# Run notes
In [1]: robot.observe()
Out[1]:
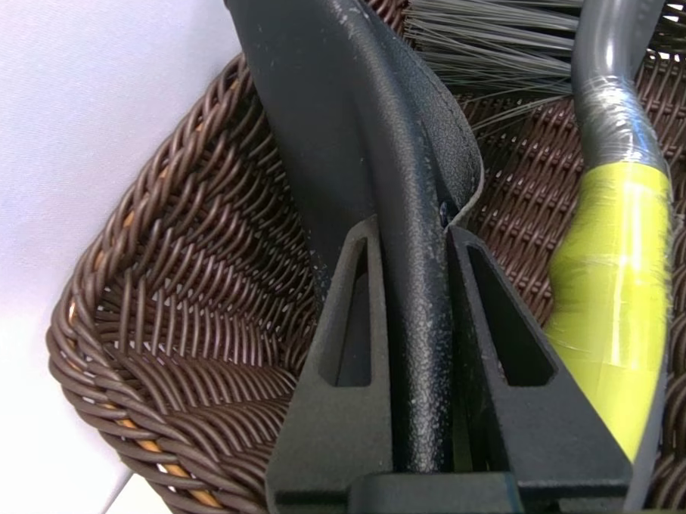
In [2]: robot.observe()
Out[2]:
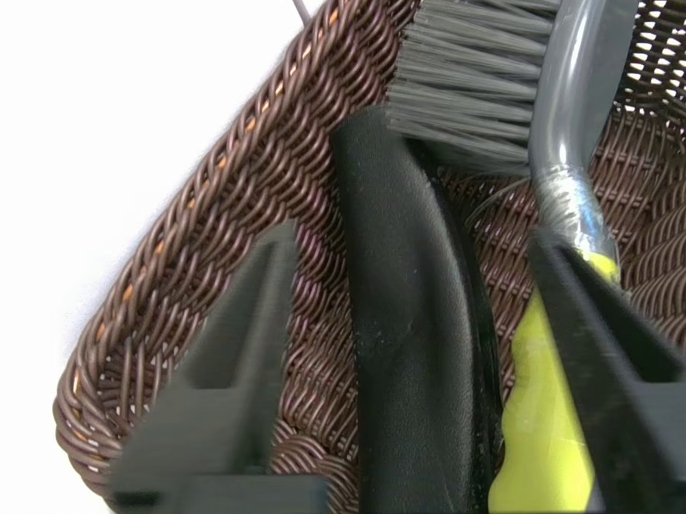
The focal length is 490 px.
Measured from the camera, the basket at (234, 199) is 21.7 cm away.
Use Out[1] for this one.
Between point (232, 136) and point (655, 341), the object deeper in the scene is point (232, 136).
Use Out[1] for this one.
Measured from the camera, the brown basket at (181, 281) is 21.6 cm away.
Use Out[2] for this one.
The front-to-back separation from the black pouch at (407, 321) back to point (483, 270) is 5.5 cm.
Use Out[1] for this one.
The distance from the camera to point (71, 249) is 18.4 cm.
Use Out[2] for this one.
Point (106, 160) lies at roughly 17.9 cm from the camera.
